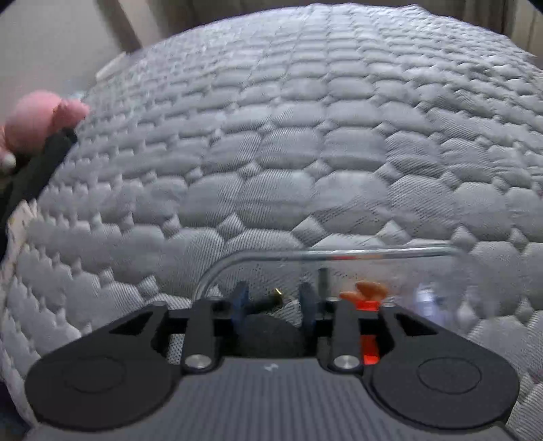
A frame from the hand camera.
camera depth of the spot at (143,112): 43.4 centimetres
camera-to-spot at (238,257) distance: 21.7 centimetres
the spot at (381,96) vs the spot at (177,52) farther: the spot at (177,52)
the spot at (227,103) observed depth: 35.8 centimetres
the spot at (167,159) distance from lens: 31.6 centimetres
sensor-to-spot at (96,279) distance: 24.1 centimetres
